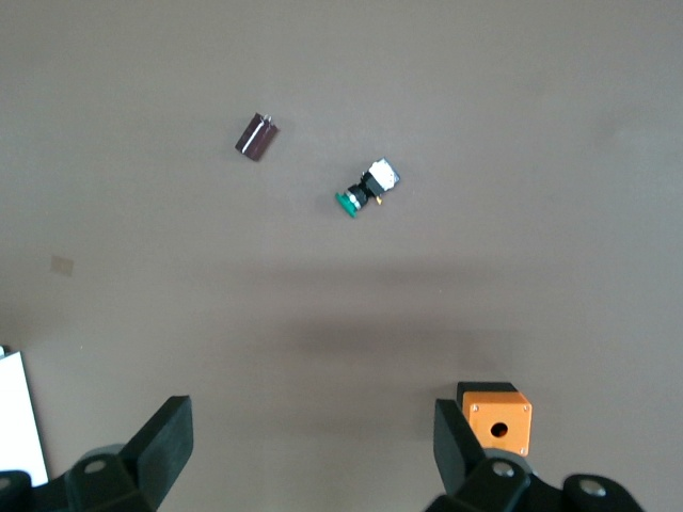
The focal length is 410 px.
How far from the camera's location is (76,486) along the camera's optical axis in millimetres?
104

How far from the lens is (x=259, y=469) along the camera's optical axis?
59.5 cm

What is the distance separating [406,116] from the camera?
520mm

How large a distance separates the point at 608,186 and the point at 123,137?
63.1 centimetres

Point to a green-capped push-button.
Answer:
[363, 191]

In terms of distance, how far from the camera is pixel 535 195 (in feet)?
1.75

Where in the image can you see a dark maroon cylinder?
(256,137)

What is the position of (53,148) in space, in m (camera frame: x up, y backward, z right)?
(0.142, -0.532, -0.378)

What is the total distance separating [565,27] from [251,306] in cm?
53.2

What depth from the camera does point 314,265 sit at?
1.804 ft

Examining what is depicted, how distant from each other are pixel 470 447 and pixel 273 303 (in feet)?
1.51

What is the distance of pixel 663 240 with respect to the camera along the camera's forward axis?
1.769 ft

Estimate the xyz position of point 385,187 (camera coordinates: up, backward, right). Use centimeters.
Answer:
(8.7, -50.9, 5.1)

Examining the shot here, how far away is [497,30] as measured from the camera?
50.4 centimetres

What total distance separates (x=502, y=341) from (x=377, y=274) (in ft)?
0.64

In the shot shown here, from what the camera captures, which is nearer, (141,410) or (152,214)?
(152,214)

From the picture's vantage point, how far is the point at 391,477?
594mm
